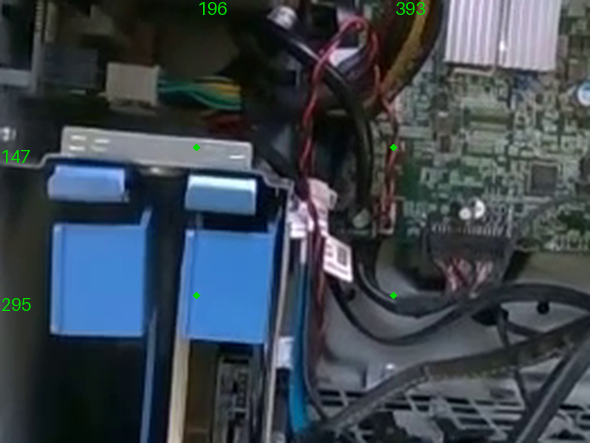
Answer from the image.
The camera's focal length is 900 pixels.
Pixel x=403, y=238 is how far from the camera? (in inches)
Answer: 13.8
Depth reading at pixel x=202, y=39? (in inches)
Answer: 13.1
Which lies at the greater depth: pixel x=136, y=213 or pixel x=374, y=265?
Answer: pixel x=374, y=265
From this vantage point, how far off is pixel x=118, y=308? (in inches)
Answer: 8.3
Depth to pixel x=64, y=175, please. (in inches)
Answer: 8.0
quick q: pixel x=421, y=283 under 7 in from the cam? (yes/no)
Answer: no
